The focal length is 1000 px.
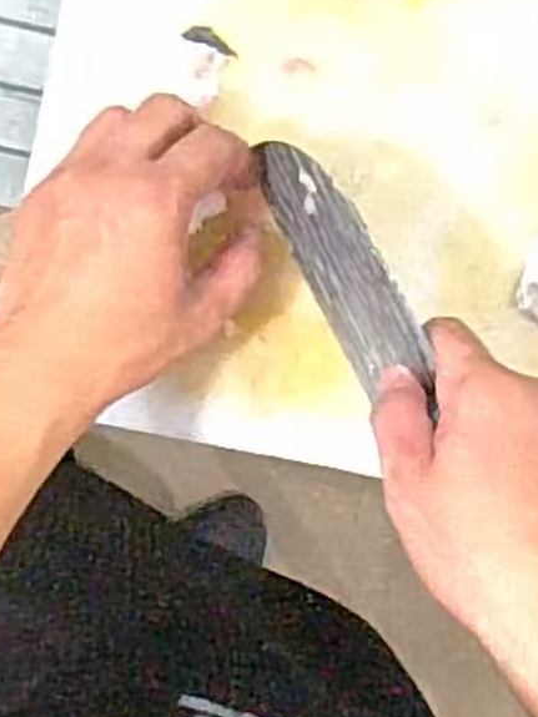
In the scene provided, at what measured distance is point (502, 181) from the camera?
503 mm

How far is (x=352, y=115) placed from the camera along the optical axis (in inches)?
19.16

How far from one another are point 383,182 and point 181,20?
12.3 cm

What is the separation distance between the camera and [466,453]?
354 millimetres

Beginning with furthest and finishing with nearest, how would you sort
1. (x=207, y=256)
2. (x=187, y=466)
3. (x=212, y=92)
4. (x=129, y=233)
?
(x=187, y=466) > (x=212, y=92) > (x=207, y=256) > (x=129, y=233)

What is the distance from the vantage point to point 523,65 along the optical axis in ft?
1.623

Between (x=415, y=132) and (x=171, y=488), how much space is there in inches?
33.72

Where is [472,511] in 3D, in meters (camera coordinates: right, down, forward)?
(0.071, 0.054, 0.349)

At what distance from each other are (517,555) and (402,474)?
2.02 inches

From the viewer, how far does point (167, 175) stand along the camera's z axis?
1.276ft

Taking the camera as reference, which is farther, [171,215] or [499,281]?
[499,281]

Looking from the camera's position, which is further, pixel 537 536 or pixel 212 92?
pixel 212 92

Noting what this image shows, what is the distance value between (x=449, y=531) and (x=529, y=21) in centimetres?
27.3

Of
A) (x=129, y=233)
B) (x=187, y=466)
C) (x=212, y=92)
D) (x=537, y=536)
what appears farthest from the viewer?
(x=187, y=466)

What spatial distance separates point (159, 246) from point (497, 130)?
0.205m

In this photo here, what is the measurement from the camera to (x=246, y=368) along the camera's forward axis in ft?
1.580

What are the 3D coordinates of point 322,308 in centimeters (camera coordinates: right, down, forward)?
(2.5, -2.3, 46.4)

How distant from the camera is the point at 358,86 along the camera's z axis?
488 millimetres

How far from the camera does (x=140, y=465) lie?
1.274 meters

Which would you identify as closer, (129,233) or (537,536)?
(537,536)

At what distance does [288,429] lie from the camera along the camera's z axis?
1.587 feet

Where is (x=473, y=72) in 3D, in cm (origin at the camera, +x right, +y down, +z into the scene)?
(10.1, -14.2, 49.5)
